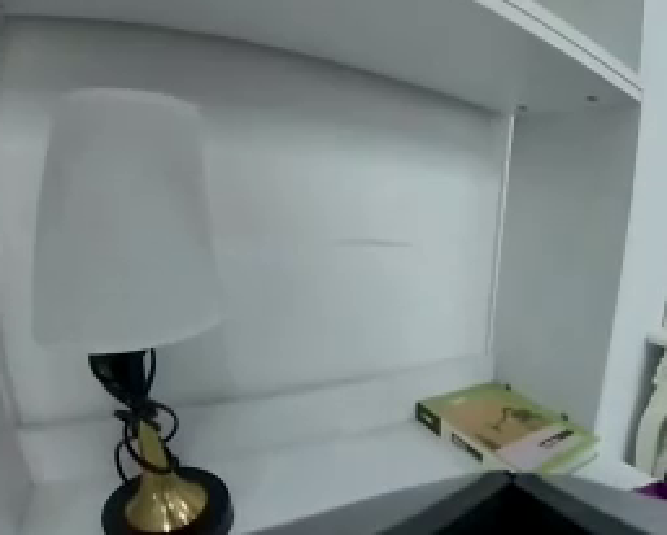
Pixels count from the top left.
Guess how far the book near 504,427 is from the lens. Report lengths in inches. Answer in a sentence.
The image puts the book near 504,427 at a depth of 19.4 in.

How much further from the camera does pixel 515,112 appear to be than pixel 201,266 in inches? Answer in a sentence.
Depth-wise, pixel 515,112 exceeds pixel 201,266 by 9.2 in.

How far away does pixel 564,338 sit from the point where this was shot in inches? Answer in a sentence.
Measured from the camera, pixel 564,338 is 19.3 in away.

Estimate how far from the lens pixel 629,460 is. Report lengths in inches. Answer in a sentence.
Judging by eye, pixel 629,460 is 40.2 in from the camera.

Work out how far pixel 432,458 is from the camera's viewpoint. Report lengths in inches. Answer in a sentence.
Pixel 432,458 has a depth from the camera of 19.1 in.

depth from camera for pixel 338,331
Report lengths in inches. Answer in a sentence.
Judging by eye, pixel 338,331 is 21.9 in from the camera.

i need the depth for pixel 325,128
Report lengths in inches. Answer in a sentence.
The estimated depth of pixel 325,128 from the camera is 19.8 in.

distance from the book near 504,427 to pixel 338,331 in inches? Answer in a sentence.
From the book near 504,427 to pixel 338,331 it is 10.7 in.

